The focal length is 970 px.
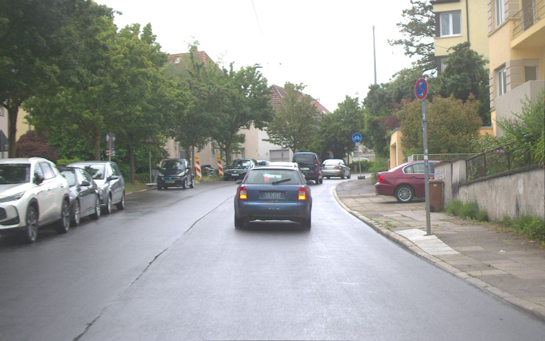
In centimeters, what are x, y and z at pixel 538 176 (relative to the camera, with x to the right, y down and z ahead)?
(505, 18, 1833)

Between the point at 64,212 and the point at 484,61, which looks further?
the point at 484,61

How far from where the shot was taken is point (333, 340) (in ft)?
27.0

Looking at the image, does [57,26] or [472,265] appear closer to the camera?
[472,265]

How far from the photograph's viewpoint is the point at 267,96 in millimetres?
71234

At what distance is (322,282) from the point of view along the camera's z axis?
1209 centimetres

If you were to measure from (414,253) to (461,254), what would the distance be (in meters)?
0.87

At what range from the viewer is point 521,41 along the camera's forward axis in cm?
3571

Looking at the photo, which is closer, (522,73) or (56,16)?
(56,16)

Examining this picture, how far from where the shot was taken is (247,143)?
77625mm

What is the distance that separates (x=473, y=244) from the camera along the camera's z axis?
1709cm

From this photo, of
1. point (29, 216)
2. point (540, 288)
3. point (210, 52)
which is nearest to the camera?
point (540, 288)

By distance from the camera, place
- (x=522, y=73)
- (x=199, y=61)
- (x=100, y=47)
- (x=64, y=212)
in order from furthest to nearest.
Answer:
(x=199, y=61) → (x=522, y=73) → (x=100, y=47) → (x=64, y=212)

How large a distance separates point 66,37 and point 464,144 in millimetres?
17131

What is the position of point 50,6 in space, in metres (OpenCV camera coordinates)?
(-5.05, -3.65, 22.27)

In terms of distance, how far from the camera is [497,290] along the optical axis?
37.8 ft

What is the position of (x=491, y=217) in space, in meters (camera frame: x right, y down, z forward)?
(4.93, 1.11, 21.73)

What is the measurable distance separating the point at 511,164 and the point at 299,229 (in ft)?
19.8

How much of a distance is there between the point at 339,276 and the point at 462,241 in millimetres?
5248

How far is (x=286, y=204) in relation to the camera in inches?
812

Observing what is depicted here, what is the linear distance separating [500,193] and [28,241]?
10159 mm

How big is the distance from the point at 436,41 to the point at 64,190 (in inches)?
2449

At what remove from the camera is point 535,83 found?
36.0m
